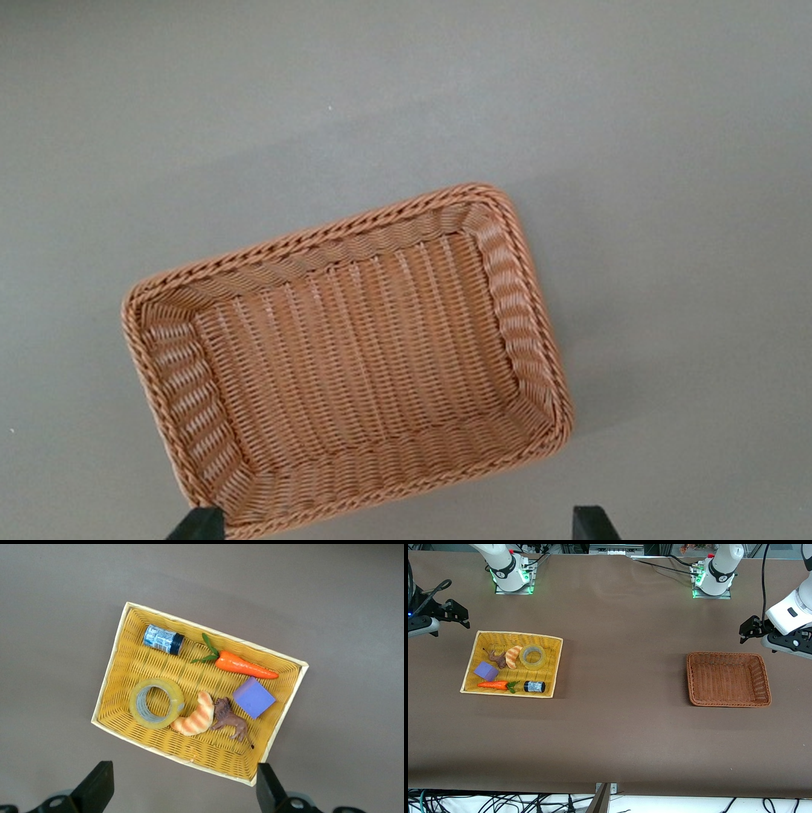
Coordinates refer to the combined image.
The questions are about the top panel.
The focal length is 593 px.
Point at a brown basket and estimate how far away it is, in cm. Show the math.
Pixel: (311, 237)
Opposite edges: (157, 423), (544, 308)
Size in the image = sqrt((544 - 157)**2 + (423 - 308)**2) = 404 px
Real size ~ 34.3 cm
Distance from the camera = focal length * real size / size in the image = 593 * 34.3 / 404 = 50.3 cm
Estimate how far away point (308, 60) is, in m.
0.528
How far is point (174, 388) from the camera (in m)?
0.516
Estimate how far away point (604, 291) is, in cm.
55.5
